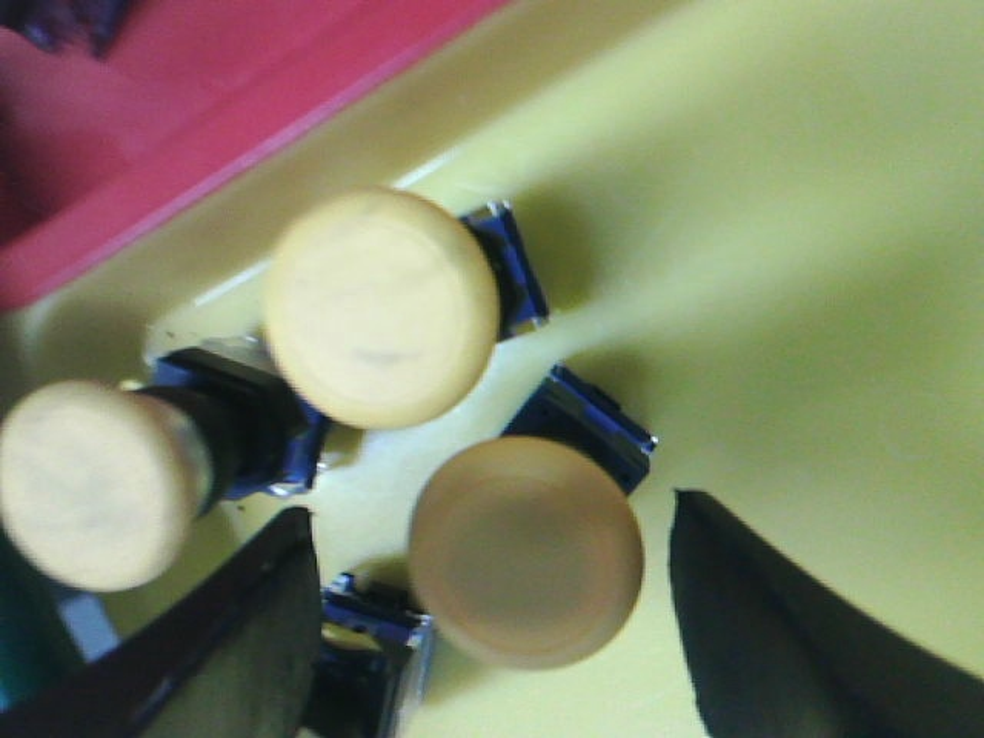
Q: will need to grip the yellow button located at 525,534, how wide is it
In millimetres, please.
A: 39 mm.
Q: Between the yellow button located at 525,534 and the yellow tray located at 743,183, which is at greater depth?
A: The yellow tray.
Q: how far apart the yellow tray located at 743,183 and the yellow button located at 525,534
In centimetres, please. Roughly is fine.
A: 11 cm.
